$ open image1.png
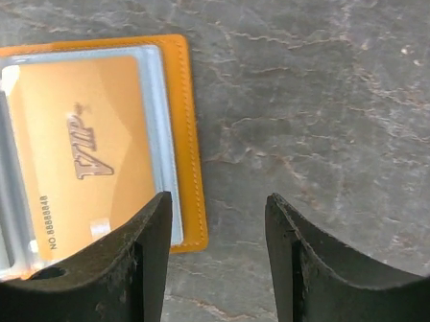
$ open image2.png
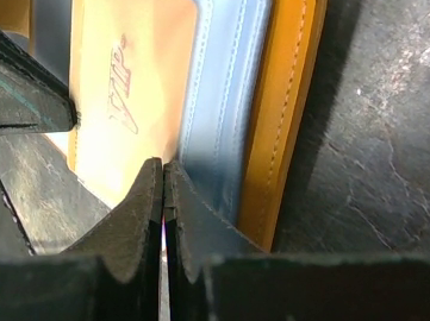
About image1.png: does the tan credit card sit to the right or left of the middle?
left

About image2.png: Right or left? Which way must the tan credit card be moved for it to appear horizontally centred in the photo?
right

